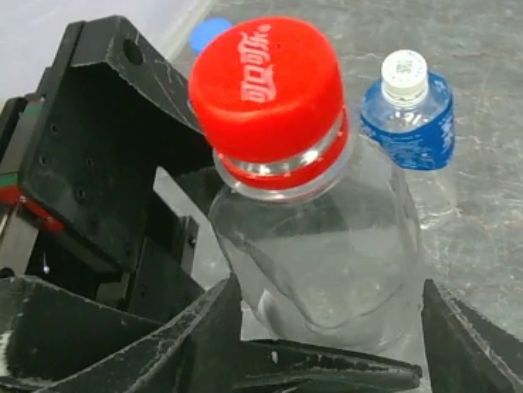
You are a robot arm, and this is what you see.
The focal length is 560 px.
If the white cap at (404,70) is pushed straight away from the red cap at (265,84), which way does the white cap at (404,70) slide in the image, right or left?

Right

Pushing the bottle at (313,216) in a straight line until it touches the white cap at (404,70): which way does the bottle at (313,216) travel in the camera's view, right or left?

Right

If the photo were flipped upside down, which of the white cap at (404,70) or the bottle at (313,216) would end up nearer the top edge?

The bottle

Cutting a taut straight cable from the camera to each object, which object, the red cap at (265,84) or the white cap at (404,70), gets the shorter cable?

The red cap

